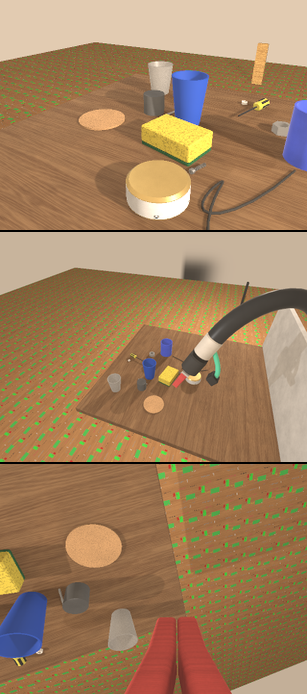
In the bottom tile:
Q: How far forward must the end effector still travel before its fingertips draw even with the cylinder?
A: 273 mm
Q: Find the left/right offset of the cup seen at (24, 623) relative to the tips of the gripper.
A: Left by 262 mm
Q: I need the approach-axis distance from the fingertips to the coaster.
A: 288 mm
